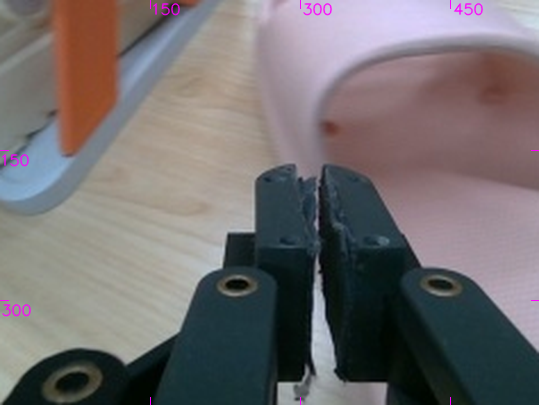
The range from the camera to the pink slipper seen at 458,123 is 0.199 m.
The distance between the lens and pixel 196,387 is 0.054 m.
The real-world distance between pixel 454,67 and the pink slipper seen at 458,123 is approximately 0.025 m.
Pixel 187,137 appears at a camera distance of 0.237 m.
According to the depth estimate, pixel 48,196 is 0.225 m from the camera.
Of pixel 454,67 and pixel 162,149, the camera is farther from pixel 162,149.
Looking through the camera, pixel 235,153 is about 0.226 m away.
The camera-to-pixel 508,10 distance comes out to 0.236 m.
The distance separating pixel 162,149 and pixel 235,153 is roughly 0.037 m.
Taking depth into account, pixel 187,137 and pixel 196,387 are 0.192 m apart.
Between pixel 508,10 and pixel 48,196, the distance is 0.236 m.
